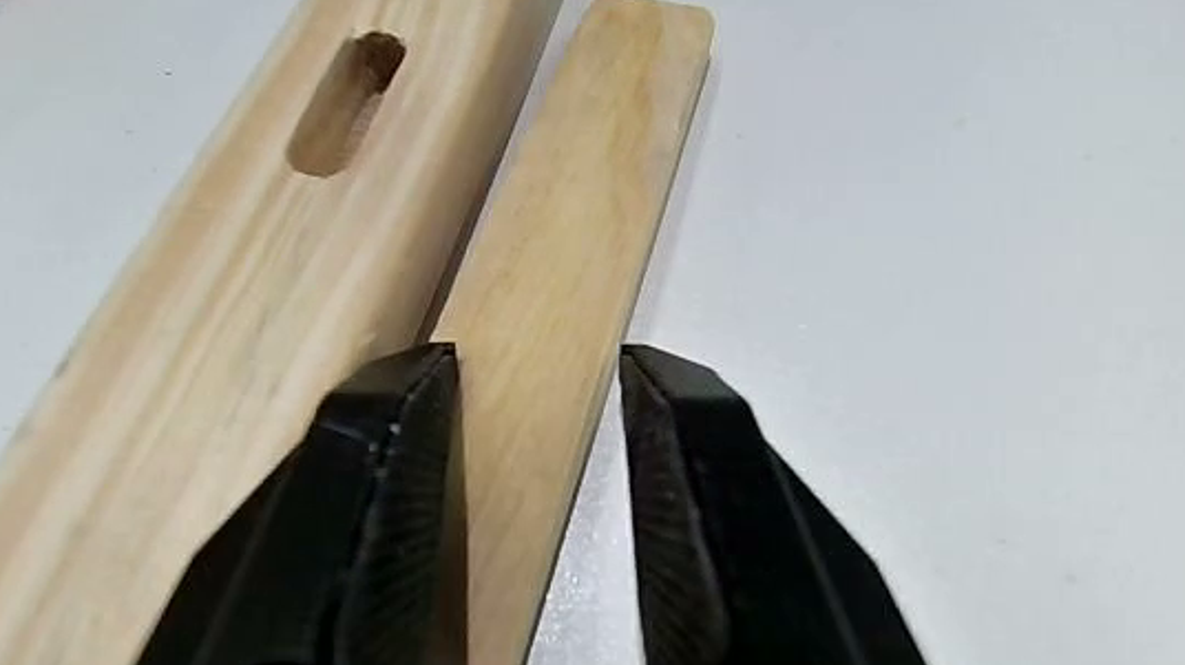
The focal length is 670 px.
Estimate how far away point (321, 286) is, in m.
0.096
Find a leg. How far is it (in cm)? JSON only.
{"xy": [337, 215], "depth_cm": 10.1}
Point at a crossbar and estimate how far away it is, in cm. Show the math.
Position in the image: (591, 184)
Opposite edges: (443, 311), (614, 364)
Apparent size = sqrt((614 - 443)^2 + (364 - 311)^2) = 179 px
Physical size ≈ 2.8 cm
Distance from the camera = focal length * physical size / apparent size = 670 * 2.8 / 179 = 10.5 cm
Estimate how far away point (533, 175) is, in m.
0.115
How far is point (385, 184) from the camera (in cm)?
10.4
